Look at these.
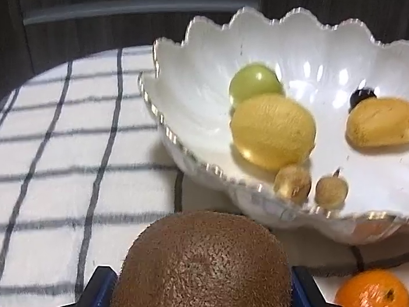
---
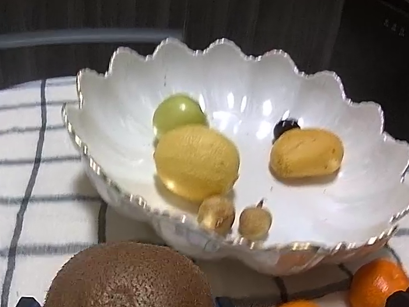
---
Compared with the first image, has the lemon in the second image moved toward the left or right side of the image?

left

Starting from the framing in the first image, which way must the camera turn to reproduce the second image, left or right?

right

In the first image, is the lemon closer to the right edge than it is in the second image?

yes

